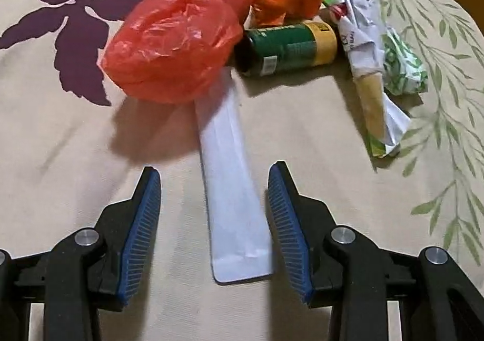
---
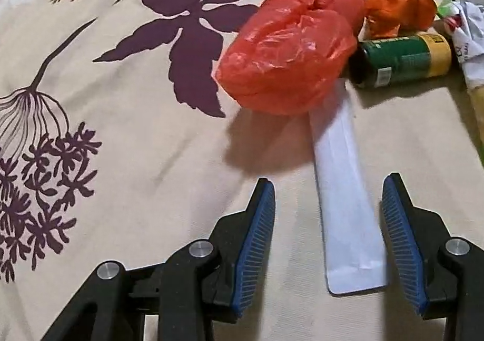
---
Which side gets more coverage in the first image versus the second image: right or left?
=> Right.
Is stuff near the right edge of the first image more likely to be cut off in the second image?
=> Yes.
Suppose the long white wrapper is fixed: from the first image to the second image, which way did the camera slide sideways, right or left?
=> Left.
